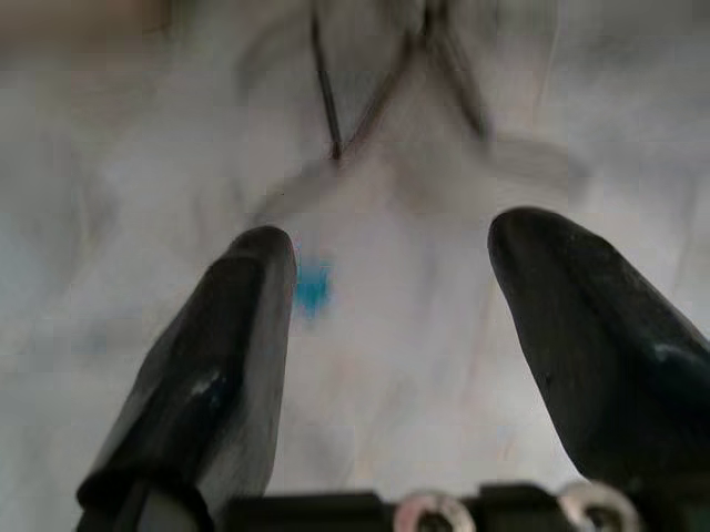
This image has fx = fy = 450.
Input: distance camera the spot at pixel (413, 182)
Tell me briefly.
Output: Roughly 0.854 m.
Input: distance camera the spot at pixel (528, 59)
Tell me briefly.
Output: Roughly 0.872 m.
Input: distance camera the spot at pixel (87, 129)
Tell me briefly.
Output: Roughly 0.889 m.
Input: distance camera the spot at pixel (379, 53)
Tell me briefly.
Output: Roughly 0.862 m.
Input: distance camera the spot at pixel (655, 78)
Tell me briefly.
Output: Roughly 0.863 m.
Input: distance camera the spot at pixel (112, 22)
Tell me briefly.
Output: Roughly 0.837 m.
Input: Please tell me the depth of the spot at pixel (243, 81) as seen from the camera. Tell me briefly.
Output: Maybe 0.887 m.
